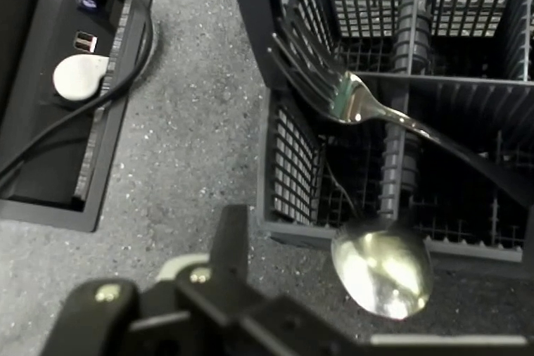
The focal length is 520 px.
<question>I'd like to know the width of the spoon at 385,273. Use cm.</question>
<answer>3.8</answer>
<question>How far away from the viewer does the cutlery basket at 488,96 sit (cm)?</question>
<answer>23.1</answer>
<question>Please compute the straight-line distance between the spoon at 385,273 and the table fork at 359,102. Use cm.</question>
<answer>7.4</answer>
